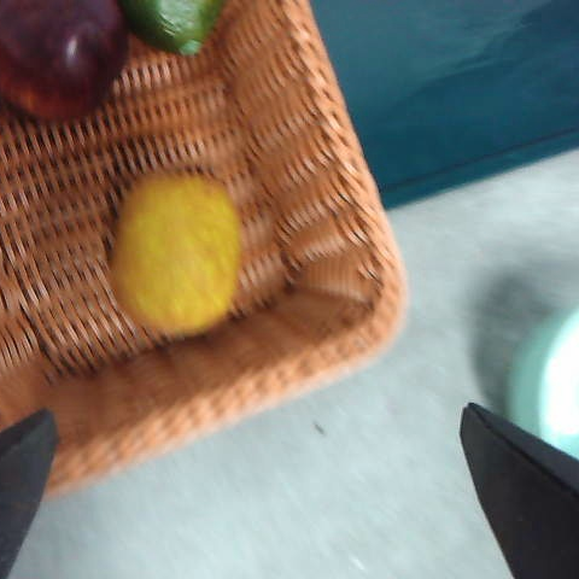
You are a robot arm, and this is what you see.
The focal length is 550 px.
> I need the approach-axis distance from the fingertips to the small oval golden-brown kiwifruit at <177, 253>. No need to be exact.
around 0.12 meters
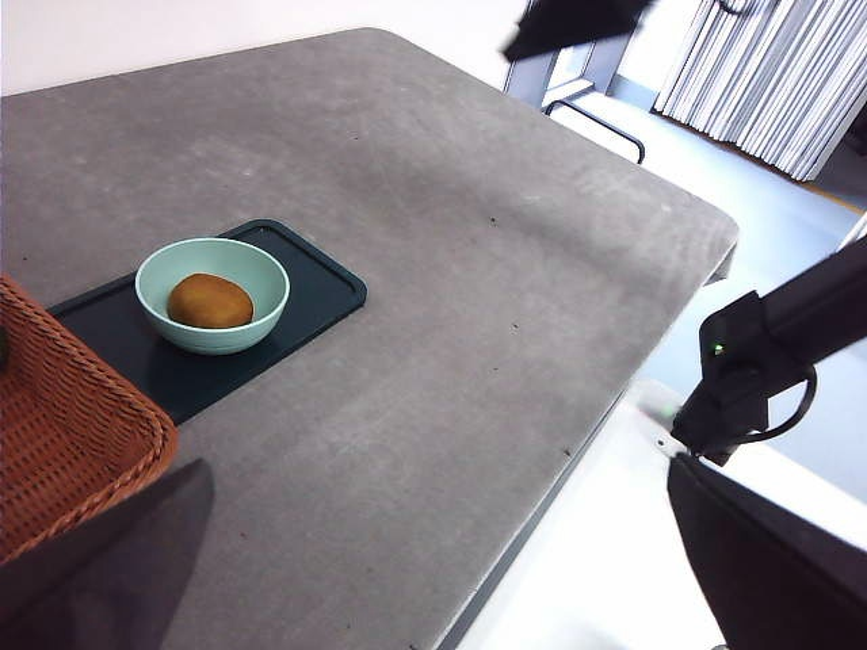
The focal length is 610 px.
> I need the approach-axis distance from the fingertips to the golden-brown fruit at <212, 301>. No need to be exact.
around 0.39 meters
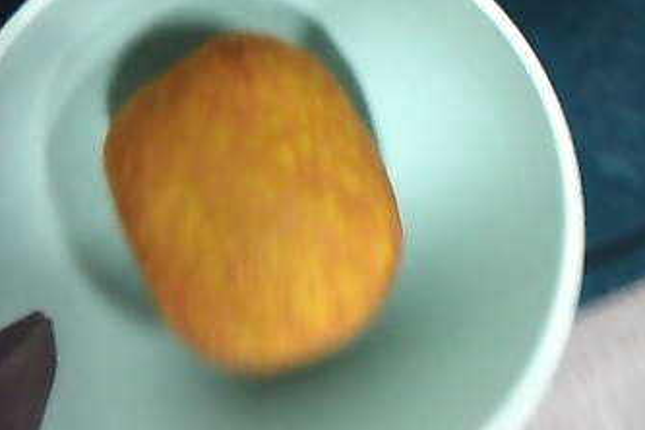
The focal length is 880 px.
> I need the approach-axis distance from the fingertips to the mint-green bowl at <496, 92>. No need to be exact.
around 0.07 meters
